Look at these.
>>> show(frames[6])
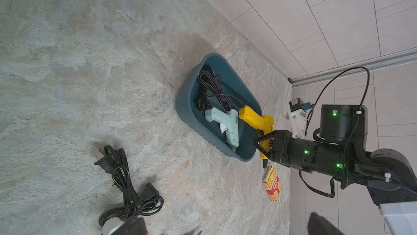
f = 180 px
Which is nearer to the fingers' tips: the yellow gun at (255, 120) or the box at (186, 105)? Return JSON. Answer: {"answer": "box"}
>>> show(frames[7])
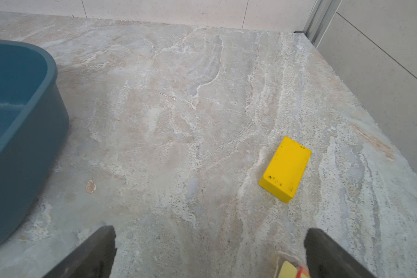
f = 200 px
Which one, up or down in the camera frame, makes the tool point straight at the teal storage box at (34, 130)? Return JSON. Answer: {"answer": "up"}
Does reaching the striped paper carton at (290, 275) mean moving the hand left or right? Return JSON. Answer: {"answer": "right"}
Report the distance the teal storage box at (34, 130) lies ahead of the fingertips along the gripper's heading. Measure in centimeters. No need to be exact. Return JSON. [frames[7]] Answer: {"answer_cm": 6}
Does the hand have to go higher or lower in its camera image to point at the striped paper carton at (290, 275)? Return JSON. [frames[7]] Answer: {"answer": "down"}
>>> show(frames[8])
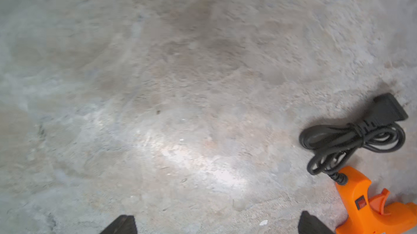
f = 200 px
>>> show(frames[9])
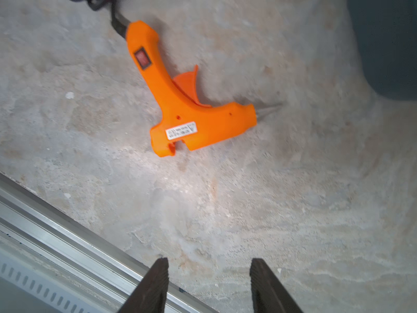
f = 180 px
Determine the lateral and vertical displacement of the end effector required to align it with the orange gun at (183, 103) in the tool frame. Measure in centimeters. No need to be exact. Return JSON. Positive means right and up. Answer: {"right_cm": -3, "up_cm": 6}
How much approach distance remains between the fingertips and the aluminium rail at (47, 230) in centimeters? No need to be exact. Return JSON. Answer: {"answer_cm": 11}
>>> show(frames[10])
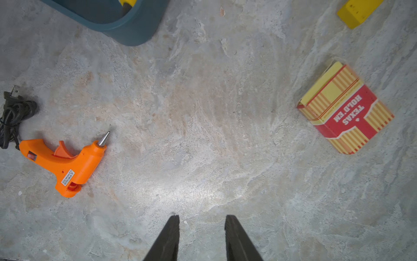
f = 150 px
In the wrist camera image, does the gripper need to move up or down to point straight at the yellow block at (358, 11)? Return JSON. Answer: {"answer": "up"}
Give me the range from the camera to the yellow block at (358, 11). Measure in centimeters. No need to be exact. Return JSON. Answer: {"answer_cm": 18}
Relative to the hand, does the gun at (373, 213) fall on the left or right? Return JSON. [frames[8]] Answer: {"answer": "right"}
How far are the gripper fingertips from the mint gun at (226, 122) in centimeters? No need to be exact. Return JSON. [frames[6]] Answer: {"answer_cm": 36}
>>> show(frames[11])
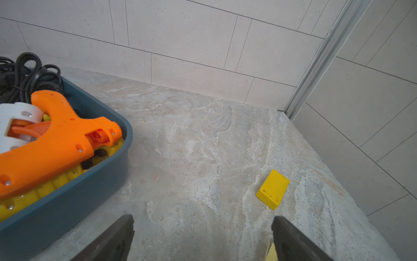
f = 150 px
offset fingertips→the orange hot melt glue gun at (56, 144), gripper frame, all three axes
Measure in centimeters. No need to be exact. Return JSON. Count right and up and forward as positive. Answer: {"right_cm": -13, "up_cm": 3, "forward_cm": 5}
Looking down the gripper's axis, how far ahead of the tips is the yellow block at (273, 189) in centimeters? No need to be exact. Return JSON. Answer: {"answer_cm": 11}
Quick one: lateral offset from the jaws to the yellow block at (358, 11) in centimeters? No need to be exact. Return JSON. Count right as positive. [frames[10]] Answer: {"right_cm": 19}
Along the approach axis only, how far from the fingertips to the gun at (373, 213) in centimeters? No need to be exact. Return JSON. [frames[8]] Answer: {"answer_cm": 8}
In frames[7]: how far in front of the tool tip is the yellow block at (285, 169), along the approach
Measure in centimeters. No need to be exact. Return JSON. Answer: {"answer_cm": 9}
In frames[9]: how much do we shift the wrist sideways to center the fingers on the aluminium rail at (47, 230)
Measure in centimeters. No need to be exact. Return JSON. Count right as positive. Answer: {"right_cm": -21}
